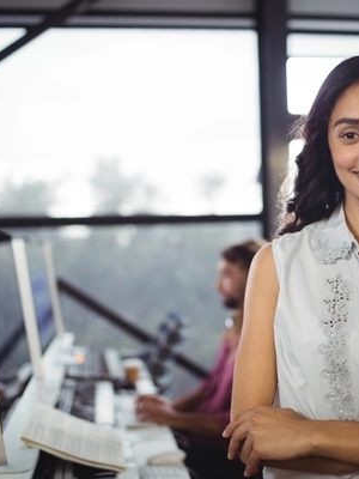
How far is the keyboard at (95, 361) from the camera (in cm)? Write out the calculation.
Edge pixels: (65, 367), (124, 370)
Physical size ~ 31.2 cm
Size in the image = sqrt((124 - 65)**2 + (370 - 367)**2) = 59 px
Focal length ~ 650 px
Depth = focal length * physical size / size in the image = 650 * 31.2 / 59 = 343.7 cm
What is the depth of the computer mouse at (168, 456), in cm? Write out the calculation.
Edge pixels: (148, 457), (185, 457)
Physical size ~ 11.2 cm
Size in the image = 185 - 148 = 37 px
Depth = focal length * physical size / size in the image = 650 * 11.2 / 37 = 196.8 cm
